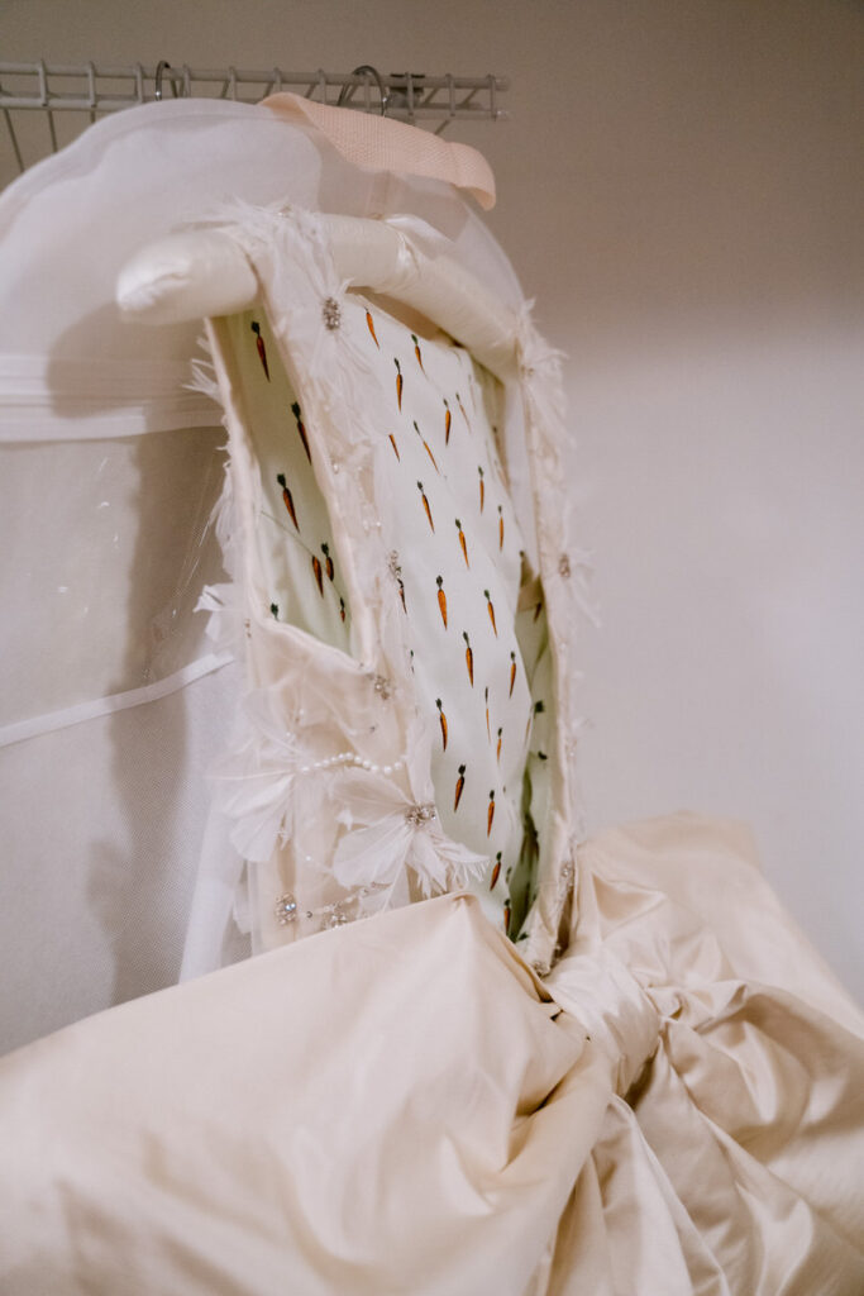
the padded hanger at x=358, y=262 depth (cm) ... 87
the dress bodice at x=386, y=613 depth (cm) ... 78
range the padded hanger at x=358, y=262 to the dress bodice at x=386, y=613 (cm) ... 26
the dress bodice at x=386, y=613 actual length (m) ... 0.43
